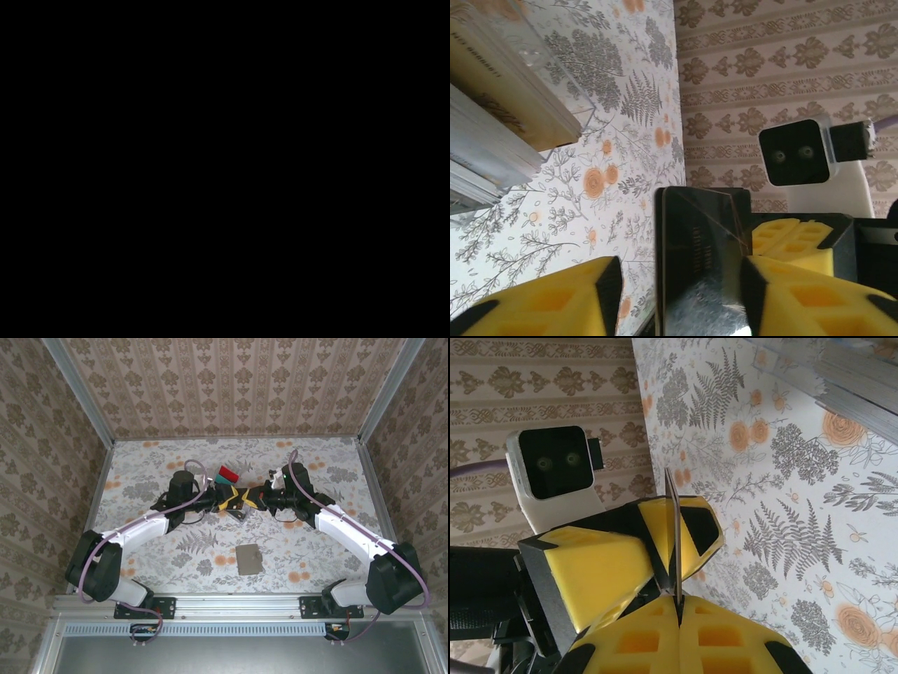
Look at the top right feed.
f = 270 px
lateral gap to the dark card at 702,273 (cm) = 0.7 to the right
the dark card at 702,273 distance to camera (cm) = 9.0
